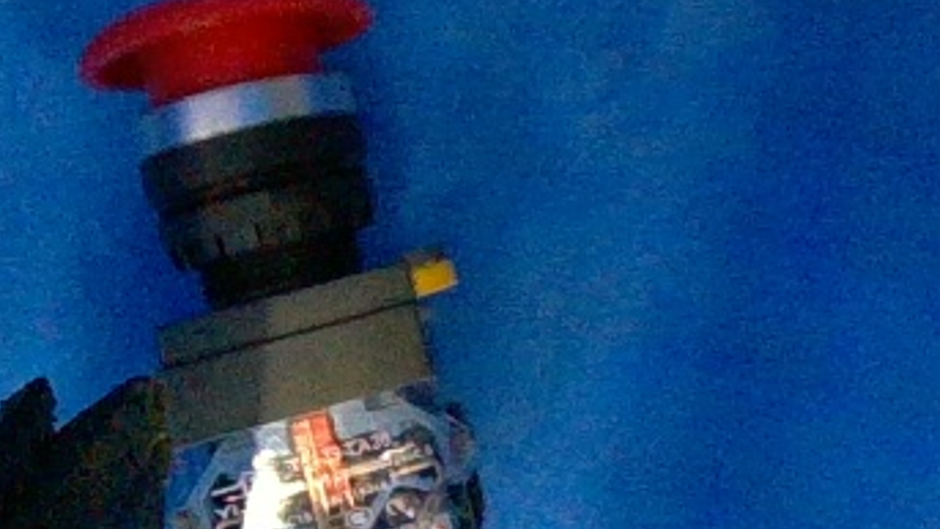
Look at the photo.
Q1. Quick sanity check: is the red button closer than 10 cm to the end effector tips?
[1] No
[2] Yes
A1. [2] Yes

